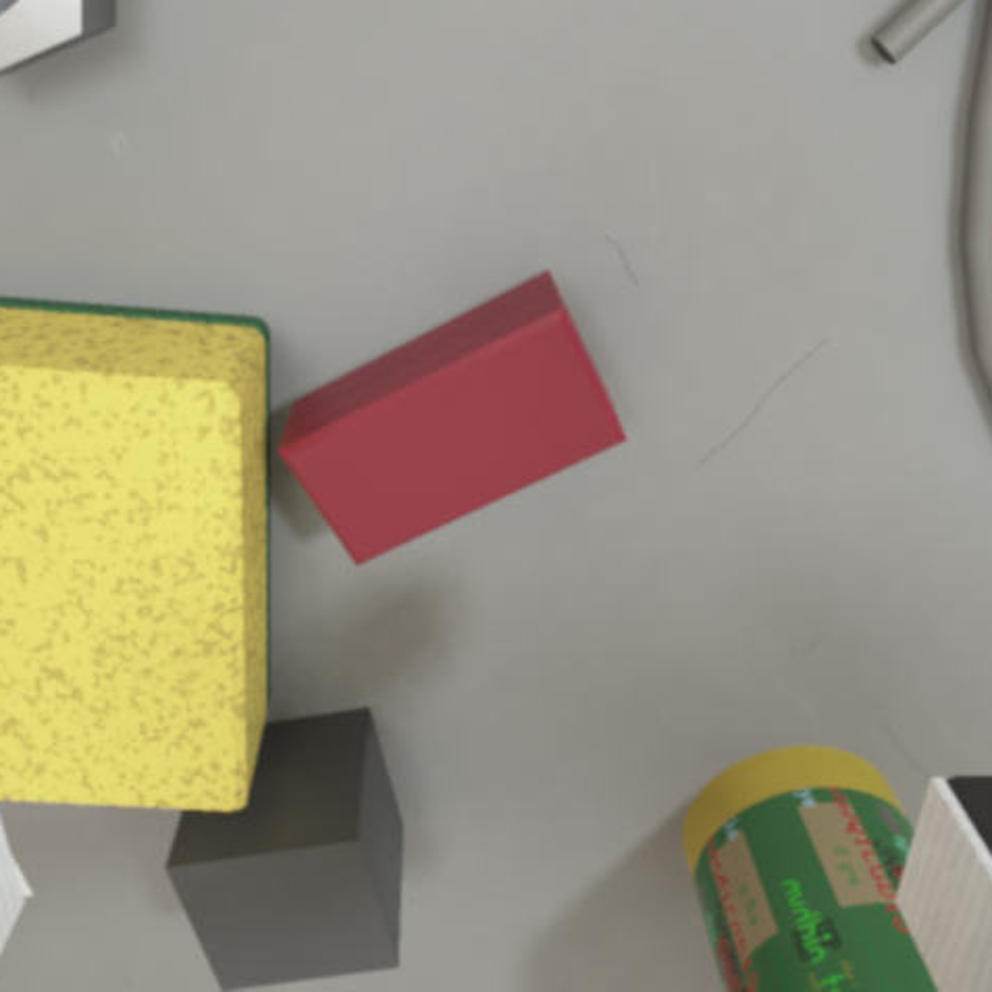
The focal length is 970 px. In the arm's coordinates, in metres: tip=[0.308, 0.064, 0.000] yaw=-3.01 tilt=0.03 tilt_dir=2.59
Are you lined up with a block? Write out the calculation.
Block: pixel (452, 421)
Going straight down, the gripper lands at: (449, 481)
Error right in the picture ≈ 0.001 m
Error up in the picture ≈ 0.012 m
Picture right, in the arm's axes = (cos(yaw), sin(yaw)) = (cos(-3.01), sin(-3.01)) = (-0.991, -0.131)
Picture up, in the arm's axes = (-sin(yaw), cos(yaw)) = (0.131, -0.991)
Move = error right × picture right + error up × picture up = 0.001 × (-0.991, -0.131) + 0.012 × (0.131, -0.991) = (0.001, -0.012) m
Target = tip + move = (0.308, 0.064) + (0.001, -0.012) = (0.309, 0.052) m
Length of the move = √(0.001² + (-0.012)²) = 0.012 m
Lined up (within 0.02 m)? 0.012 < 0.02, so yes
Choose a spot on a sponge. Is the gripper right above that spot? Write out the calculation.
Sponge: pixel (77, 543)
Going straight down, the gripper lands at: (449, 481)
Error right in the picture ≈ -0.069 m
Error up in the picture ≈ -0.006 m
Picture right, in the arm's axes = (cos(yaw), sin(yaw)) = (cos(-3.01), sin(-3.01)) = (-0.991, -0.131)
Picture up, in the arm's axes = (-sin(yaw), cos(yaw)) = (0.131, -0.991)
Move = error right × picture right + error up × picture up = -0.069 × (-0.991, -0.131) + (-0.006) × (0.131, -0.991) = (0.068, 0.015) m
Target = tip + move = (0.308, 0.064) + (0.068, 0.015) = (0.376, 0.079) m
Length of the move = √(0.068² + 0.015²) = 0.070 m
Lined up (within 0.02 m)? 0.070 ≥ 0.02, so no
